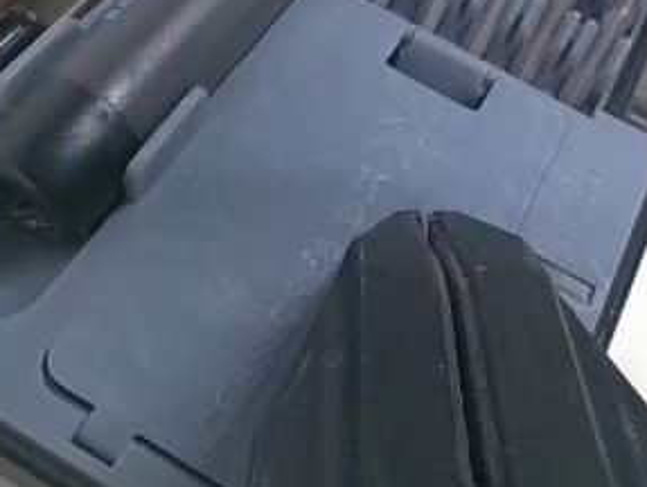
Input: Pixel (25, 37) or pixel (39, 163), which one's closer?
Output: pixel (39, 163)
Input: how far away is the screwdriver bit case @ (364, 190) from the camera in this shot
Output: approx. 10.9cm
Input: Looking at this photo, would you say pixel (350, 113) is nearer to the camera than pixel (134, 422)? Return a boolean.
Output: false
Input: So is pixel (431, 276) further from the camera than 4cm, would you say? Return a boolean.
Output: true
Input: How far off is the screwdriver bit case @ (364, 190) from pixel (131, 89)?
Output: approx. 3.0cm
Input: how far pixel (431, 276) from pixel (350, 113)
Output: approx. 3.9cm
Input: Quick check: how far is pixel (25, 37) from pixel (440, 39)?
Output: approx. 5.6cm
